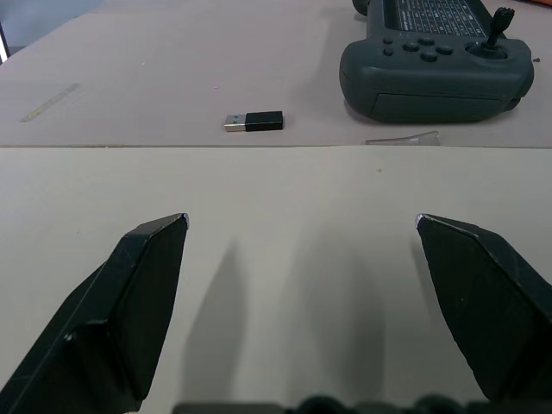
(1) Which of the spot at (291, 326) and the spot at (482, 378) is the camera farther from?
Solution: The spot at (291, 326).
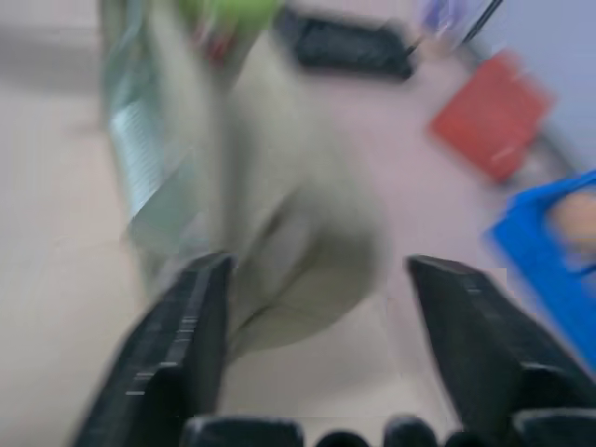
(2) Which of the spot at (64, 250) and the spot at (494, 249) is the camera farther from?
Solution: The spot at (494, 249).
